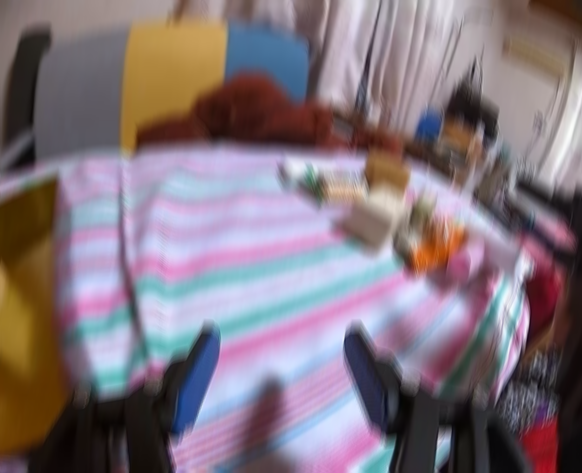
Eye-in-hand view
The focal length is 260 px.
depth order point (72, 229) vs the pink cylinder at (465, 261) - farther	The pink cylinder at (465, 261).
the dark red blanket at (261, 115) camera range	436 millimetres.
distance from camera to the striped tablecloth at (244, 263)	223 millimetres.
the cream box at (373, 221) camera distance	284 millimetres.
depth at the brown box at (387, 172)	392 millimetres.
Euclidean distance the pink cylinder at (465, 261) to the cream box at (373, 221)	120 millimetres.
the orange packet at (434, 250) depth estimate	285 millimetres.
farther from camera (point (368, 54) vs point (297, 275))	Point (368, 54).
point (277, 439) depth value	112 millimetres.
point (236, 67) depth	823 millimetres.
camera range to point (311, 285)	222 millimetres.
